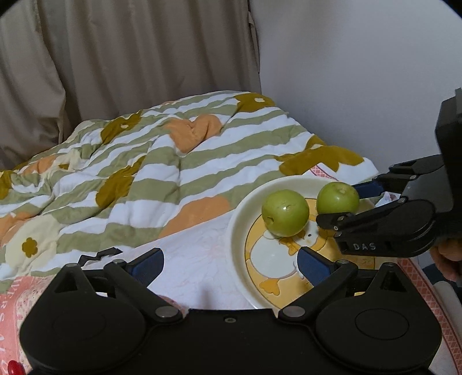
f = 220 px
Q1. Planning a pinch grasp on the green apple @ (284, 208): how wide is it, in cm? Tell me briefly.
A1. A grasp on the green apple @ (284, 208) requires a jaw opening of about 5.4 cm.

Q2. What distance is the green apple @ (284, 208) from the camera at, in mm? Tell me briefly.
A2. Relative to the camera, the green apple @ (284, 208) sits at a depth of 230 mm.

